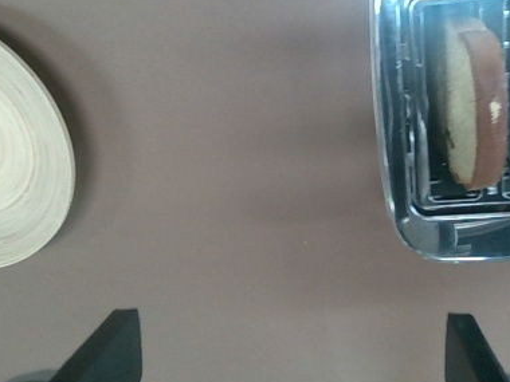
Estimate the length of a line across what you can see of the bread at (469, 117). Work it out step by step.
Actual size ≈ 10.6 cm
Endpoints: (463, 19), (474, 189)
Size in the image = √((474 − 463)² + (189 − 19)²) = 170 px
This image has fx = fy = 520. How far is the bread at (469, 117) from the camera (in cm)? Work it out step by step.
Depth = focal length × actual size ÷ size in the image = 520 × 10.6 ÷ 170 = 32.4 cm
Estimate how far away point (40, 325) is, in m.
0.68
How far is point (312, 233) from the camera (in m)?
0.60
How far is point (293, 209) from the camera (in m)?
0.59
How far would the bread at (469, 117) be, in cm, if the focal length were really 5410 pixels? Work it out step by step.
Depth = focal length × actual size ÷ size in the image = 5410 × 10.6 ÷ 170 = 337.3 cm
